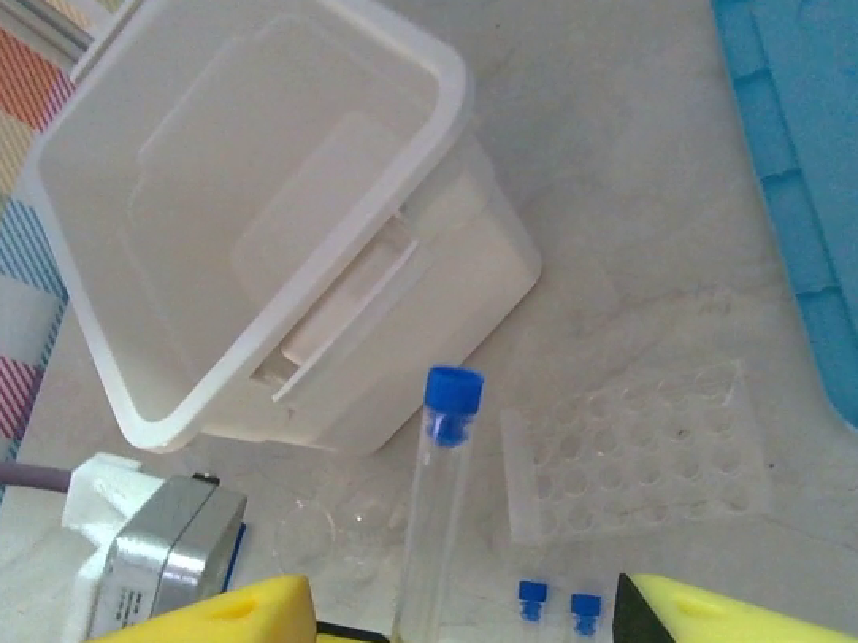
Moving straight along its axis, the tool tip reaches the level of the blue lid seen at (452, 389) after 7.8 cm.
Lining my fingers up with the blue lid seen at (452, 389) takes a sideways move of 0.2 cm left.
